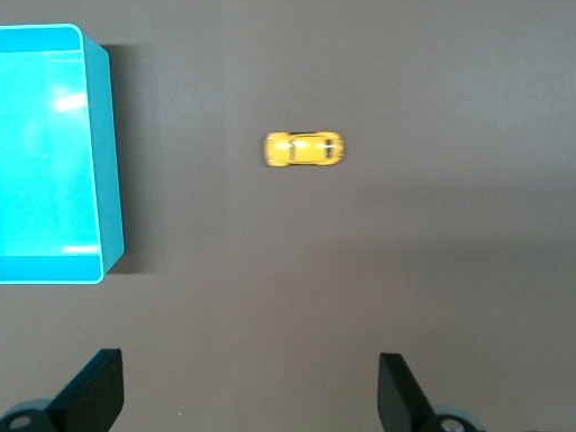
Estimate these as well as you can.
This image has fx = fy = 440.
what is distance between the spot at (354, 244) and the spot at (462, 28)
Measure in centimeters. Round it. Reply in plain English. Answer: Best guess: 33 centimeters.
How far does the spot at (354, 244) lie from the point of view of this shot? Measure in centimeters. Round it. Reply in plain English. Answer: Around 65 centimeters.
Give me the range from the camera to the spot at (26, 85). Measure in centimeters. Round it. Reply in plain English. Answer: Around 61 centimeters.
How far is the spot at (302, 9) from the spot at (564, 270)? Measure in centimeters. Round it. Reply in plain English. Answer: About 54 centimeters, straight-line.
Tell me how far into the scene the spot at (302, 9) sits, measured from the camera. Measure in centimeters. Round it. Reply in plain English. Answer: Roughly 59 centimeters.
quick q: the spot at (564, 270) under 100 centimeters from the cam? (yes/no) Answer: yes
